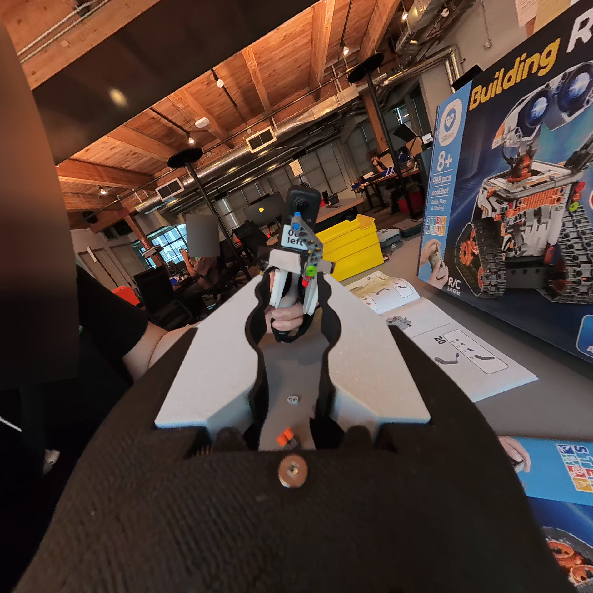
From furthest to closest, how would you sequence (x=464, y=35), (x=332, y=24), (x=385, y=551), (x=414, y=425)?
(x=464, y=35) → (x=332, y=24) → (x=414, y=425) → (x=385, y=551)

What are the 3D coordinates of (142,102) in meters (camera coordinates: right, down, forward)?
(-1.768, -2.223, 2.906)

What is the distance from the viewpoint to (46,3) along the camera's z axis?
2.255m

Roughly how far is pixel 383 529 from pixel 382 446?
0.89 inches

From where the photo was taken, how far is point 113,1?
2.274 metres

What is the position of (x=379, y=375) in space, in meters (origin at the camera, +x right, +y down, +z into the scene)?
(0.025, 0.024, 0.074)

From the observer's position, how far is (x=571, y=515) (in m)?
0.122

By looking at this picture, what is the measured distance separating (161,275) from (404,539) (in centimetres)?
291.8

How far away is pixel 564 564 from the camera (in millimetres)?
111

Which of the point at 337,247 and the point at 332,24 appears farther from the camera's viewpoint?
the point at 332,24

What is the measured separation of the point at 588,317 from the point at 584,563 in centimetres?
13.1

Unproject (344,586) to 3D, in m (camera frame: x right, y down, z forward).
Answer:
(0.007, 0.043, 0.037)

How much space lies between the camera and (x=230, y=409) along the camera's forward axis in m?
0.066

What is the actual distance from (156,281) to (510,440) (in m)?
2.792

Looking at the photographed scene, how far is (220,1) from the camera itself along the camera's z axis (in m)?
2.415

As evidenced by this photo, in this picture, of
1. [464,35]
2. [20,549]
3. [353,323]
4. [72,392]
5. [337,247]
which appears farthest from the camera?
[464,35]

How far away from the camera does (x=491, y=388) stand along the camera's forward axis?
200mm

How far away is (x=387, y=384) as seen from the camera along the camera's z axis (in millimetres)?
72

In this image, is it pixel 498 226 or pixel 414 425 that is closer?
pixel 414 425

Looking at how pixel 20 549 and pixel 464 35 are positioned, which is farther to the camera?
pixel 464 35

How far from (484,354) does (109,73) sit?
3.992 m

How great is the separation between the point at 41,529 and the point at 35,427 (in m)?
0.100

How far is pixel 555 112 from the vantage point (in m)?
0.175
